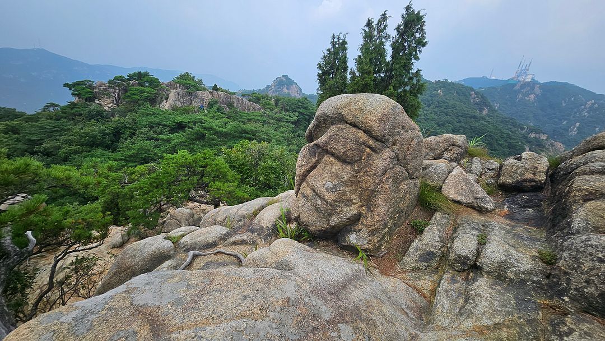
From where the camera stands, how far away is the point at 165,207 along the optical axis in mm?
12734

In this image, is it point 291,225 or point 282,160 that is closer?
point 291,225

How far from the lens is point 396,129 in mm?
5625

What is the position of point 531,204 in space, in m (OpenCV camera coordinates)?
(5.77, 0.87, 5.88)

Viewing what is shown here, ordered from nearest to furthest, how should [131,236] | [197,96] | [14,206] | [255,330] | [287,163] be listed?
[255,330], [14,206], [131,236], [287,163], [197,96]

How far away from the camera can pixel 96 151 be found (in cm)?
2430

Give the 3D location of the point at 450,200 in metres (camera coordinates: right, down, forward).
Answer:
(4.07, 0.82, 6.43)

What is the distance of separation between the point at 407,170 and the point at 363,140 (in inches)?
56.7

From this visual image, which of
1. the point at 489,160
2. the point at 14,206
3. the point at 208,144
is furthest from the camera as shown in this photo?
the point at 208,144

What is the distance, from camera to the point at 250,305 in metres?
3.26

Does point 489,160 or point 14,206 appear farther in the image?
point 489,160

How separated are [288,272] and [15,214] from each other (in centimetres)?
482

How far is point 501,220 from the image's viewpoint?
5.74m

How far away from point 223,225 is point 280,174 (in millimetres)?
7060

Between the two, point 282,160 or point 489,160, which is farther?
point 282,160

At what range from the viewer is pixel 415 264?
16.8ft

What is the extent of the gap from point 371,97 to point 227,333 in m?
5.41

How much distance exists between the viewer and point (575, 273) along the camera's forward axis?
3.59 metres

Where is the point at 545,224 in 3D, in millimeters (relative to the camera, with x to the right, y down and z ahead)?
(5392, 1188, 5191)

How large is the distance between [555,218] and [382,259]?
3.68 metres

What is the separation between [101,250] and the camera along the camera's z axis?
31.6 ft

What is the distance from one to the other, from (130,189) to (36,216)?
5.23 metres

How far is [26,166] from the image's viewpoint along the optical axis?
443 cm
